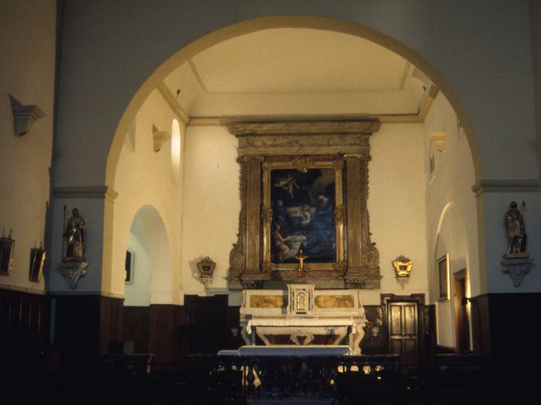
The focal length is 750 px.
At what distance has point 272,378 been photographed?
33.9 feet

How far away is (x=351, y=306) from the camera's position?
1775cm

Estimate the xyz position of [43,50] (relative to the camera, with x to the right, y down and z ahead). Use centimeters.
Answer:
(-323, -217, 1080)

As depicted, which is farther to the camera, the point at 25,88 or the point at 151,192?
the point at 151,192

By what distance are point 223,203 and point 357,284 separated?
4.04m

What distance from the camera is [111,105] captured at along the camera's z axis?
11.3 metres

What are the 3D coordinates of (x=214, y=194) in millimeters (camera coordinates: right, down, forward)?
(-1472, -213, 19703)

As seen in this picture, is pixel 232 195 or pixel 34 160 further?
pixel 232 195

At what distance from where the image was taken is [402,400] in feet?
24.2

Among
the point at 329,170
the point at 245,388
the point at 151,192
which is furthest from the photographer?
the point at 329,170

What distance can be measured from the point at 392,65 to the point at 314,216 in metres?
4.30

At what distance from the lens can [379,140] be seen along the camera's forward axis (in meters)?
19.6

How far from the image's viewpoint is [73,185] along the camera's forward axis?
36.4ft

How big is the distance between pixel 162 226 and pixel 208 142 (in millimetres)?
3123

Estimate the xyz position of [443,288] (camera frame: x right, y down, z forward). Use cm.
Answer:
(383, 190, 1662)

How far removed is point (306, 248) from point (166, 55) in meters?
8.93

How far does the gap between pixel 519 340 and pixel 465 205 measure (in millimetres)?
4216

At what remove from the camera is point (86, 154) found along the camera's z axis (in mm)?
11177

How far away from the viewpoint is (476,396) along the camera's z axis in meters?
7.67

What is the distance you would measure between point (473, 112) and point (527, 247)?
6.82 ft

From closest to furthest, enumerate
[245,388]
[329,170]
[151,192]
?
[245,388]
[151,192]
[329,170]

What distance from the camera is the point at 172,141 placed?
19.0 meters

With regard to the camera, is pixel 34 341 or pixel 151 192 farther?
pixel 151 192
